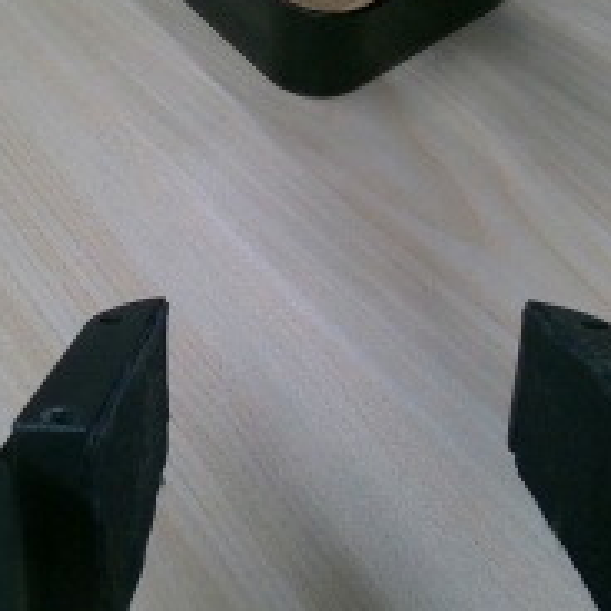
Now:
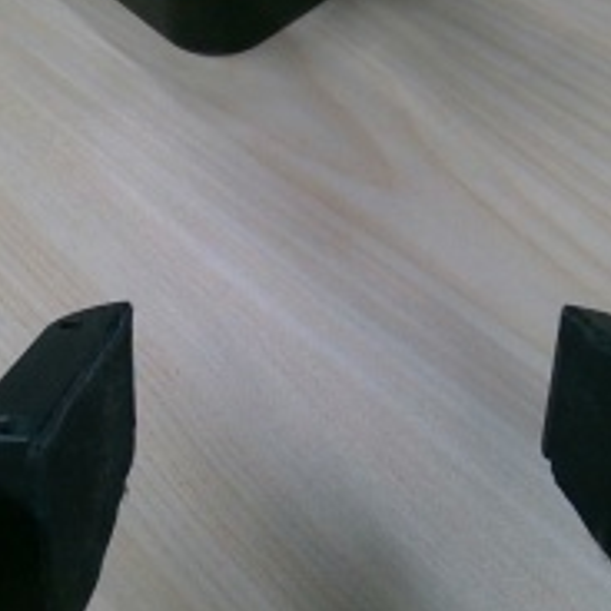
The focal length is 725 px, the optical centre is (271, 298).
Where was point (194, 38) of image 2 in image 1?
[293, 78]
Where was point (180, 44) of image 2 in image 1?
[280, 84]
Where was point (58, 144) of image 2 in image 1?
[155, 173]
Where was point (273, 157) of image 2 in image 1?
[366, 205]
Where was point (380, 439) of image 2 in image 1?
[458, 501]
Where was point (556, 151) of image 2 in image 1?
out of view
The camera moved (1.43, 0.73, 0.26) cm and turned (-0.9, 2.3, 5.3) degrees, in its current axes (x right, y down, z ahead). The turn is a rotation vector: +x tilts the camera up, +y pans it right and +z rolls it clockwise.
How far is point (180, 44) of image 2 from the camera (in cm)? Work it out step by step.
Same point in image 1: (280, 84)
Lens distortion: small
Without the rotation = (280, 84) rotated by (0.9, -2.3, -5.3) degrees = (230, 73)
Shift in x = 230 - 180 = 50 px
Pixels from centre = 230 - 271 = -41 px
Depth = (focal length × move right - pixels from centre × move ahead) / shift = (725 × 1.43 - (-41) × 0.26) / 50 = (1036.75 - (-10.66)) / 50 = 1047.41 / 50 = 20.9 cm
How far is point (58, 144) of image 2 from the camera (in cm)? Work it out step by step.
Same point in image 1: (155, 173)
Lens distortion: small
Without the rotation = (155, 173) rotated by (0.9, -2.3, -5.3) degrees = (113, 173)
Shift in x = 113 - 58 = 55 px
Pixels from centre = 113 - 271 = -158 px
Depth = (focal length × move right - pixels from centre × move ahead) / shift = (725 × 1.43 - (-158) × 0.26) / 55 = (1036.75 - (-41.08)) / 55 = 1077.83 / 55 = 19.6 cm
